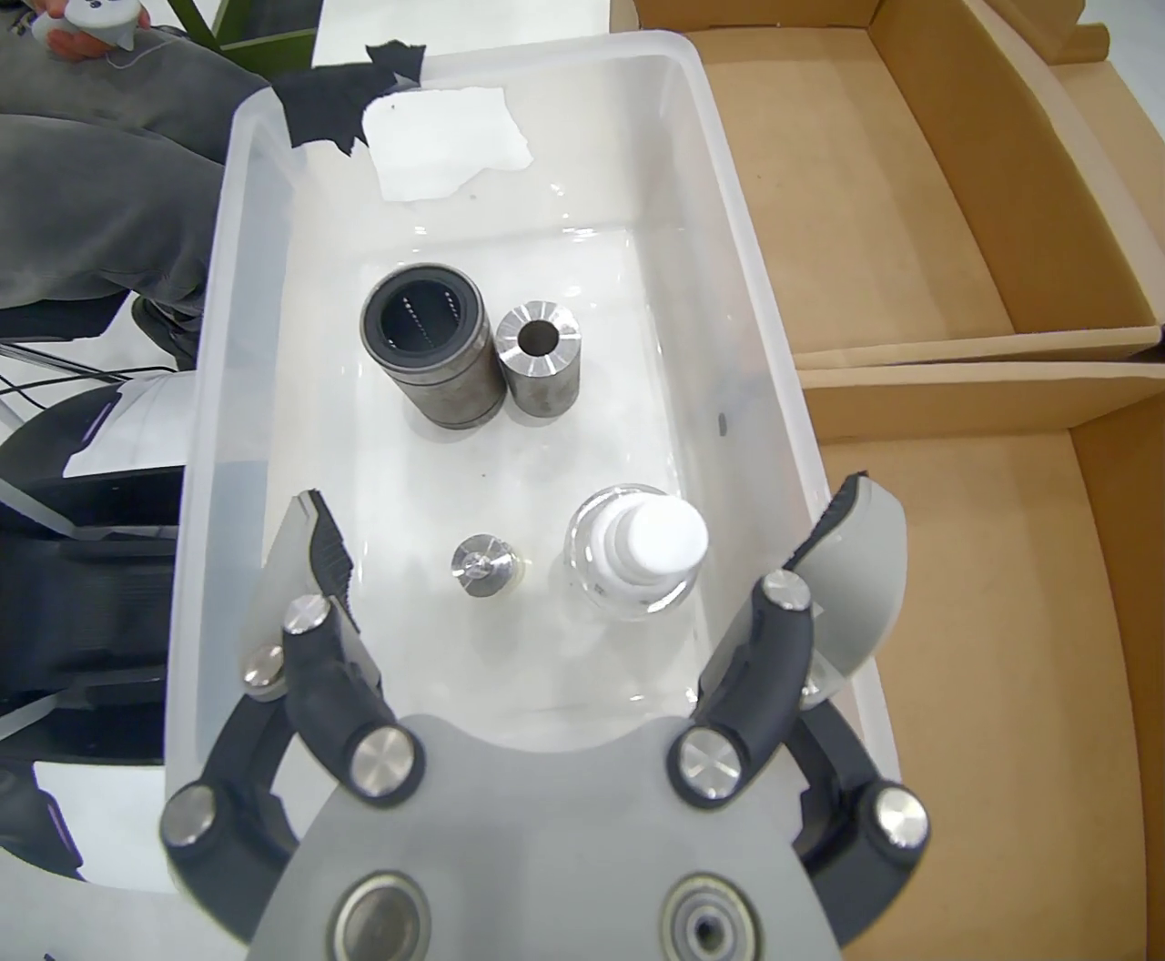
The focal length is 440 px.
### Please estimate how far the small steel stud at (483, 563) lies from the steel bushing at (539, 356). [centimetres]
10.0 centimetres

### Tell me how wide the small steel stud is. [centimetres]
2.5 centimetres

